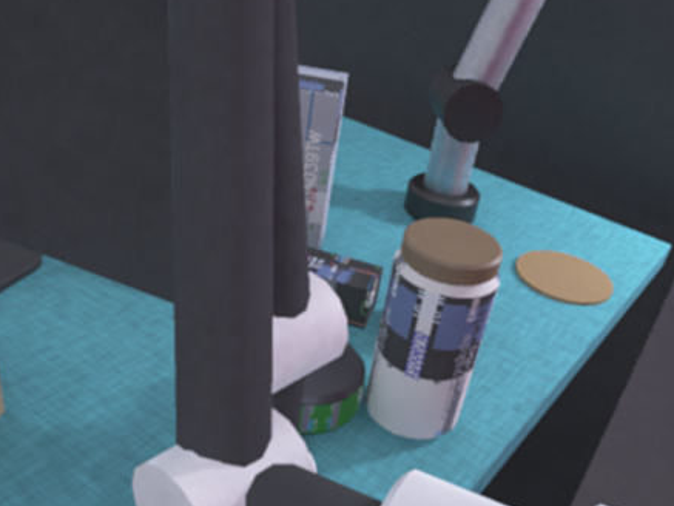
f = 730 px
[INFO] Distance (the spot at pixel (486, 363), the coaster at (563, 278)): 18 centimetres.
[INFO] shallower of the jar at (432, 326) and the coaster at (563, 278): The jar.
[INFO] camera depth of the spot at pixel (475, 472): 48 centimetres.
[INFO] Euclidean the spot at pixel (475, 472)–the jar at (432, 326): 11 centimetres.
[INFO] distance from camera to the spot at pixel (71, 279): 61 centimetres.
